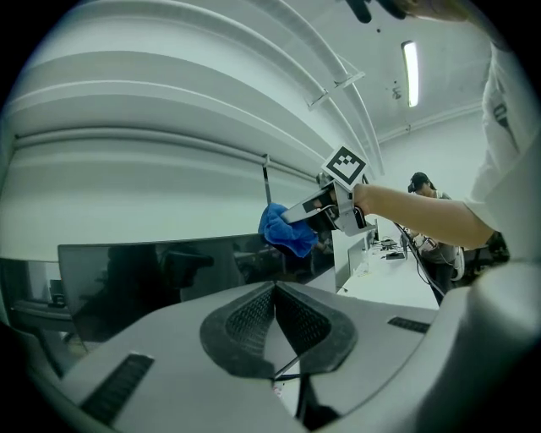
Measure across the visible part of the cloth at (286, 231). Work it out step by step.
Physical span ≈ 13.4 cm
Endpoints: (263, 214), (311, 250)
Apparent span = √((311 − 263)² + (250 − 214)²) = 60 px
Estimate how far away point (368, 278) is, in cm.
81.9
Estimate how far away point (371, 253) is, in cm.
148.4
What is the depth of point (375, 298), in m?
0.550
